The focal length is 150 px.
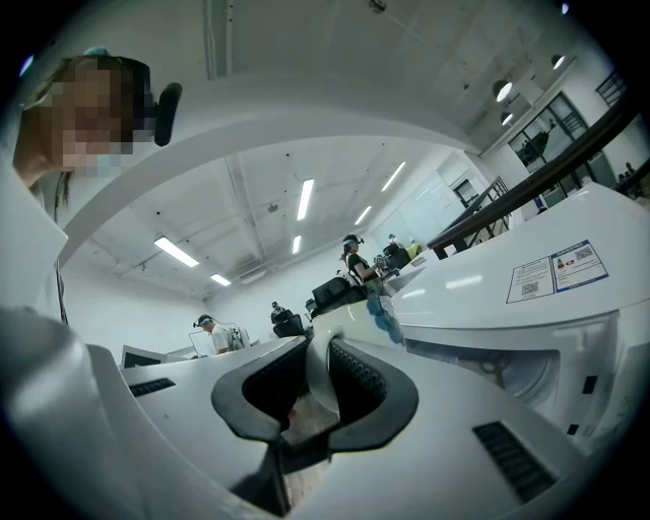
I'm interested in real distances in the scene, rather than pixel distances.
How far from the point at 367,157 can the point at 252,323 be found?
20.434ft

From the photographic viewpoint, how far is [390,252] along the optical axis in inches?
112.60

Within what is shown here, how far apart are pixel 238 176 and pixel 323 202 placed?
9.043 feet

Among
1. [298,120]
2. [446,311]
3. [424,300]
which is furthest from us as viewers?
[298,120]

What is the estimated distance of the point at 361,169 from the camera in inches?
154.51

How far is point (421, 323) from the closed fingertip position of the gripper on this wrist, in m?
0.146

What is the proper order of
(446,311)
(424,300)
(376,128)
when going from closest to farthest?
1. (446,311)
2. (424,300)
3. (376,128)

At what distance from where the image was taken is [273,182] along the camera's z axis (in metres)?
2.896

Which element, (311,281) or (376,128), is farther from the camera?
(311,281)

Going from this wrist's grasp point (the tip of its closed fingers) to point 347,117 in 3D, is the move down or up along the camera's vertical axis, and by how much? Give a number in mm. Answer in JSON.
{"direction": "up", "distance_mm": 1189}

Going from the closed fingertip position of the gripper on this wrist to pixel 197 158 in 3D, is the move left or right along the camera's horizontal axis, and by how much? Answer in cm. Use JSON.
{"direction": "left", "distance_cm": 75.5}

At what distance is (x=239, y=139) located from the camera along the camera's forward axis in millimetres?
732

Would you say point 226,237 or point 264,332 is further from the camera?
point 264,332

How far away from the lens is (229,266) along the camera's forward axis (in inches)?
177.50

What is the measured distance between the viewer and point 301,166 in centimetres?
286.8

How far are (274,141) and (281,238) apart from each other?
422.3 centimetres

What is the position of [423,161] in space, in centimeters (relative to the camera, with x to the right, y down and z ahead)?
(304.9, -301.8, 378.7)

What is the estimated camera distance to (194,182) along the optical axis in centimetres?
180.4

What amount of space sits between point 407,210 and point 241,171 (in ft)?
16.267

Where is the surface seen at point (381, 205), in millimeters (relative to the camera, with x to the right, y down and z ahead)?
(2197, -2078, 5525)

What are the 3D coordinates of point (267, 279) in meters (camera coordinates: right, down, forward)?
(-2.049, 0.733, 5.337)

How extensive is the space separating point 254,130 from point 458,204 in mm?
5029

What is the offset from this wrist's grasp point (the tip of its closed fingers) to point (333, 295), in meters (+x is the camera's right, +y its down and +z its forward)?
(0.085, 0.241, 1.142)

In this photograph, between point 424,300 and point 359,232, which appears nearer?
point 424,300

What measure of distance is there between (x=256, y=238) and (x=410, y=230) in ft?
16.330

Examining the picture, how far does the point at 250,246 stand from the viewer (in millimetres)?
4297

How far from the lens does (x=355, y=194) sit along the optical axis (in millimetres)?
5038
